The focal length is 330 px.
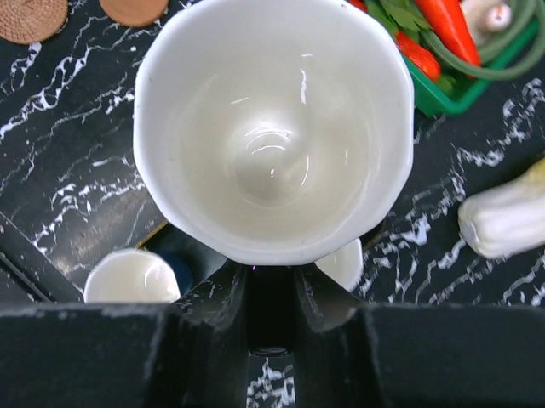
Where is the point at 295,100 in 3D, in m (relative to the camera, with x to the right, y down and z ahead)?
(0.007, -0.037, 0.115)

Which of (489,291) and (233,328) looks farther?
(489,291)

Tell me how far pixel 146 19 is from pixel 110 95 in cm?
11.0

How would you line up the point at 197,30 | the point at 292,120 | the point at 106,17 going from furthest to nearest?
1. the point at 106,17
2. the point at 292,120
3. the point at 197,30

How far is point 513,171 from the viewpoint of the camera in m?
0.454

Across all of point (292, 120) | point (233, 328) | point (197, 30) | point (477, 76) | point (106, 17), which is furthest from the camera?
point (106, 17)

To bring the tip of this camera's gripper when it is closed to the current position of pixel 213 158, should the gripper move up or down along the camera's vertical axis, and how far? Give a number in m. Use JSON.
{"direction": "up", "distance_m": 0.037}

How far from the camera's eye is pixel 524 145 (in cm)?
45.8

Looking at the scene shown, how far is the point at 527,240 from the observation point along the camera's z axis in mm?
383

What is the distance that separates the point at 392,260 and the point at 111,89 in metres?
0.421

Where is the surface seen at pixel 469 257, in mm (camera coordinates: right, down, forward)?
(257, 66, 438)

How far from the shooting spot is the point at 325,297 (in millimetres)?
84

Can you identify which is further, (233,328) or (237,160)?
(237,160)

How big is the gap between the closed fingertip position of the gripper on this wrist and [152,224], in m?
0.303

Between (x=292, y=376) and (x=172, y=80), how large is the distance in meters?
0.401

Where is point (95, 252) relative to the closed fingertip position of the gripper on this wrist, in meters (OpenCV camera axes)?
(-0.218, 0.035, 0.255)

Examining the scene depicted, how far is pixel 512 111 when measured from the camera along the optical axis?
1.512 feet

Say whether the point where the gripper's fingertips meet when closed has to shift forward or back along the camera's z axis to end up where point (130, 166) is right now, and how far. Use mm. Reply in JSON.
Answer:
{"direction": "forward", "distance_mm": 266}

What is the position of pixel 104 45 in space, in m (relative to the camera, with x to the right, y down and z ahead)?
(-0.221, -0.209, 0.425)

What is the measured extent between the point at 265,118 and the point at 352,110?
3.2 centimetres

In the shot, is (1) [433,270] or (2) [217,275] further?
(1) [433,270]

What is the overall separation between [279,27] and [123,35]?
1.385 feet

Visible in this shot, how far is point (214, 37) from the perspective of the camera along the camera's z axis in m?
0.098

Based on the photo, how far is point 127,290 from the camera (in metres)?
0.310

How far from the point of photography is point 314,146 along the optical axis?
0.121 m

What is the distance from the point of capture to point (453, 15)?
38.7cm

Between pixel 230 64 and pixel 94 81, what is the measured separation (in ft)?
1.309
